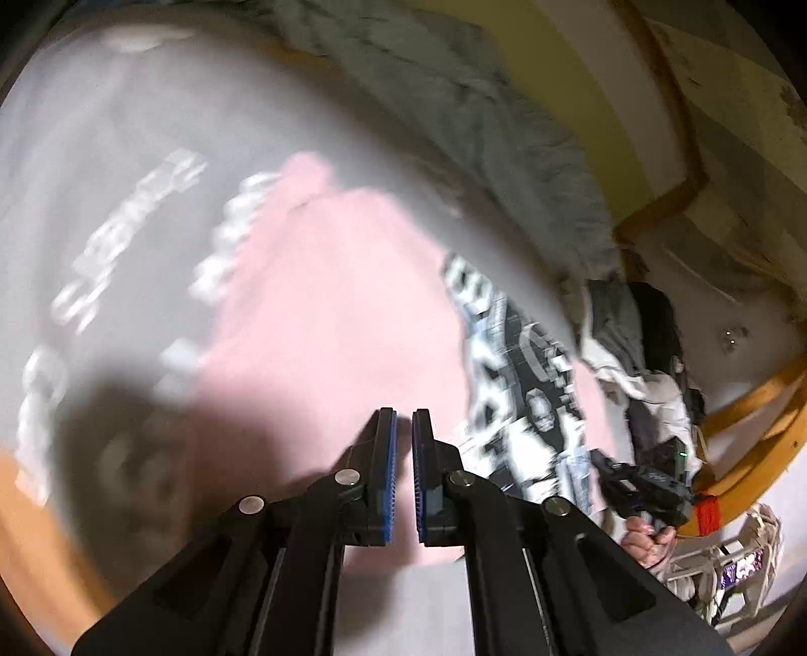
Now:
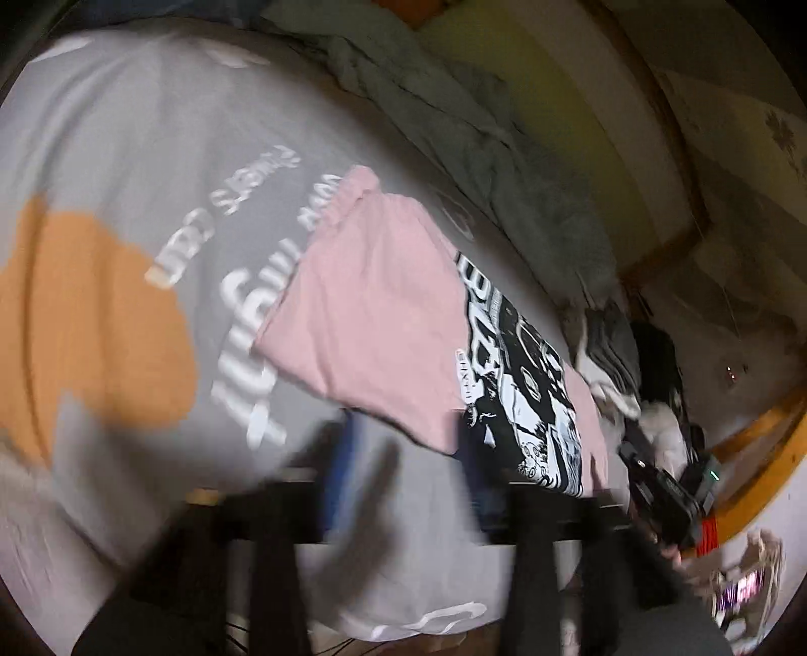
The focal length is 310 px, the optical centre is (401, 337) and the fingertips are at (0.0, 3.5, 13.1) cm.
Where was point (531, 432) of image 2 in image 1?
[543, 476]
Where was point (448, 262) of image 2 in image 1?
[434, 281]
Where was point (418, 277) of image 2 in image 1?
[394, 329]
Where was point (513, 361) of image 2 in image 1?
[521, 391]
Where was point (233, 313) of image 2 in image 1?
[128, 509]
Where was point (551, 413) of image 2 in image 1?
[561, 437]
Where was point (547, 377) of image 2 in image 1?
[555, 388]
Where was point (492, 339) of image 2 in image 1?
[500, 379]
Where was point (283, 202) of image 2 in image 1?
[168, 266]
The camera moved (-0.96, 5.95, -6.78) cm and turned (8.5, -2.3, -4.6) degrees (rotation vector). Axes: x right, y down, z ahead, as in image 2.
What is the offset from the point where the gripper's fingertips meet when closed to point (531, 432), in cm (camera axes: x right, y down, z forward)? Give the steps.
In image 1: (543, 476)
Lens distortion: too large to triangulate
Estimated depth ≈ 24.3 cm
Right of the camera ≈ 11.3 cm
Down from the camera ≈ 8.3 cm
From the fingertips = (right, down, depth) - fingertips = (11.3, 8.3, 24.3) - (0.0, 3.5, 13.1) = (11.3, 4.8, 11.2) cm
Between the fingers? no
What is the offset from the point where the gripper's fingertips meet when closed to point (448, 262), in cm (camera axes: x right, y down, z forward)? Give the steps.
In image 1: (434, 281)
Lens distortion: small
Corrected for the turn = (434, 281) rotated by (-8.5, 2.3, 4.6) degrees = (449, 331)
Disparity in y = 331 - 262 = 69 px
Pixels from centre = 331 - 337 = -6 px
Depth = (focal length × move down - pixels from centre × move ahead) / disparity = (310 × 5.95 - (-6) × (-6.78)) / 69 = (1844.5 - 40.68) / 69 = 1803.82 / 69 = 26.1 cm
Right of the camera ≈ 4.1 cm
Down from the camera ≈ -6.4 cm
From the fingertips = (right, down, depth) - fingertips = (4.1, -6.4, 26.1) - (0.0, 3.5, 13.1) = (4.1, -9.9, 13.0) cm
Between the fingers? no
